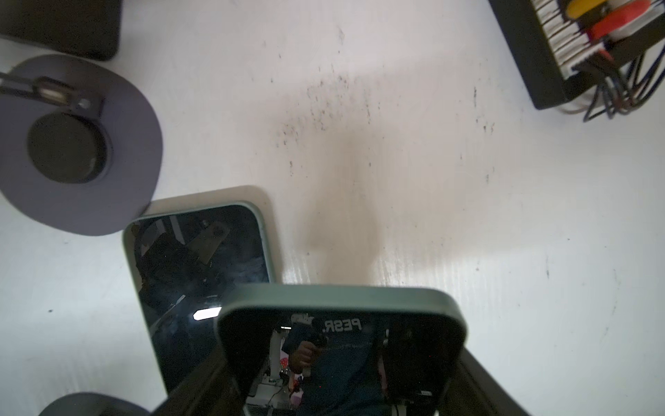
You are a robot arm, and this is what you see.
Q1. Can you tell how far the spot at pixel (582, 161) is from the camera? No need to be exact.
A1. 143 mm

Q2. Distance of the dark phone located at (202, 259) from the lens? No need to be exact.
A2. 131 mm

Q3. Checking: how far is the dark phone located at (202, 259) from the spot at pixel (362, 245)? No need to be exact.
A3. 92 mm

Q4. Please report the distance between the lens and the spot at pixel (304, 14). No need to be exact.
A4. 124 mm

